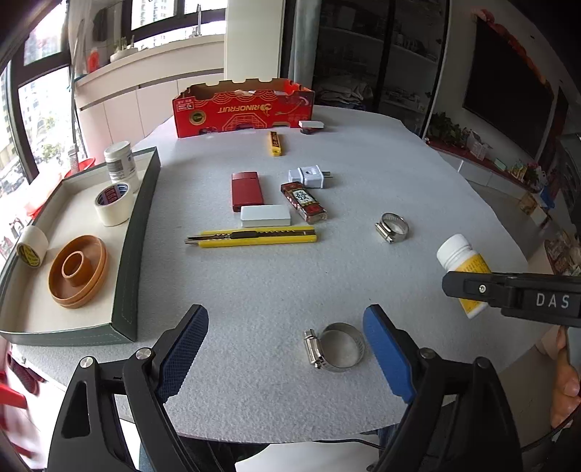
If you stretched a string from point (215, 169) straight to point (143, 196), how long would it be? approx. 11.8 cm
If you stretched a string from point (419, 99) straight to point (255, 133), how long would it be? approx. 160.2 cm
If you stretched a string from point (98, 267) straight to point (419, 230), how long would it be? approx. 35.0 cm
Please tell me the depth of point (419, 230) as seen from the camera. approx. 24.1 cm
